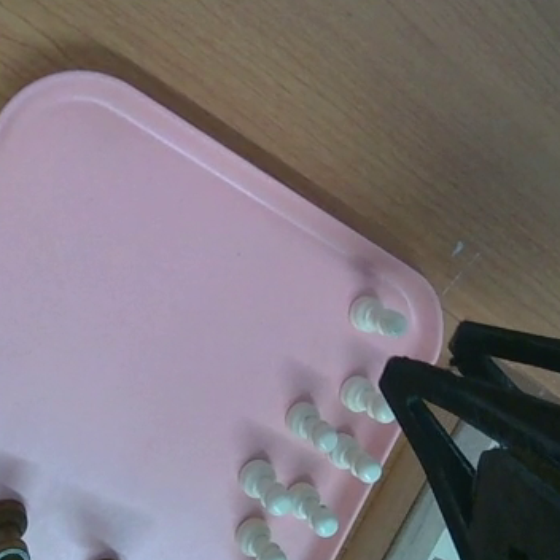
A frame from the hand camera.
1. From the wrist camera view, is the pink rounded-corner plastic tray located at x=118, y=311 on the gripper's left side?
Yep.
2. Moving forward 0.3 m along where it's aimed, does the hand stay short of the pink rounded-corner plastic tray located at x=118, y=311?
Nope.
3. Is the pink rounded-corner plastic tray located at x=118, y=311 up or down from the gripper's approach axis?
Down.
